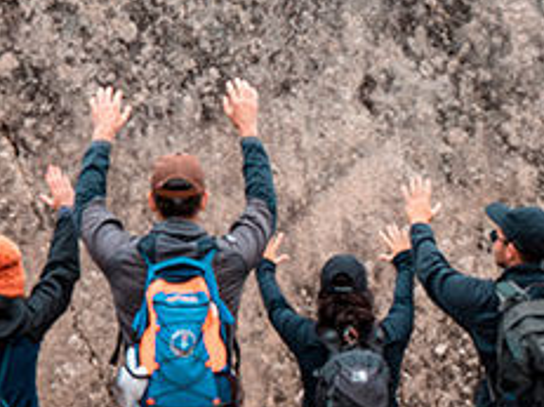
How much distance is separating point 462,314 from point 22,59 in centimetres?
264

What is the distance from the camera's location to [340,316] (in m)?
3.62

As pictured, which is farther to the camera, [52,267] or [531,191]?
[531,191]

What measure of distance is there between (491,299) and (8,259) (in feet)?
4.90

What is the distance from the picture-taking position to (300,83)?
5457 millimetres

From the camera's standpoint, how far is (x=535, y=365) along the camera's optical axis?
11.4 ft

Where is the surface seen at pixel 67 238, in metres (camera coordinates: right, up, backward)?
(-0.65, -0.12, -3.76)

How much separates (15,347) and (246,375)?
1.80m

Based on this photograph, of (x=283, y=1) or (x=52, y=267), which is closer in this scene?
(x=52, y=267)

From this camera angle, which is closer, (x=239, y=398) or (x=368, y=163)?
(x=239, y=398)

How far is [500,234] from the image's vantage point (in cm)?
374

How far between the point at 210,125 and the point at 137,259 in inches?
78.6

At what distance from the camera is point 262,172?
147 inches

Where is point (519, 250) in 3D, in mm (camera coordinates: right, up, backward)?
(793, -150, -3670)

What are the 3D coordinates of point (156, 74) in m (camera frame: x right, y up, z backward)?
(-0.52, 0.59, -5.44)

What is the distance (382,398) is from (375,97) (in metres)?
2.32

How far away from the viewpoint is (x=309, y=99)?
214 inches

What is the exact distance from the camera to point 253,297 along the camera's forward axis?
5.30 meters

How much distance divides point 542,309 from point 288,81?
2.25 meters

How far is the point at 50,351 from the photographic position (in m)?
5.18

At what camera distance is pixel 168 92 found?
17.8 ft
